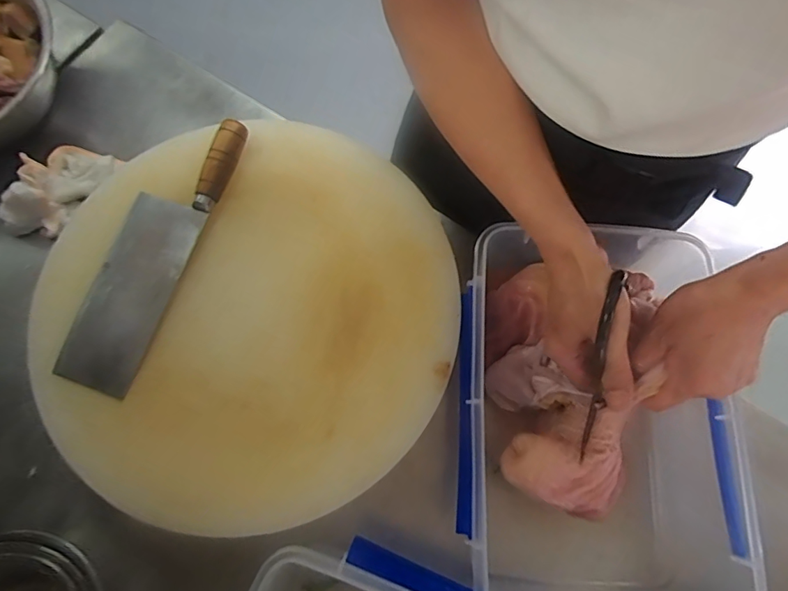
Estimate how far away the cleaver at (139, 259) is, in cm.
48.9
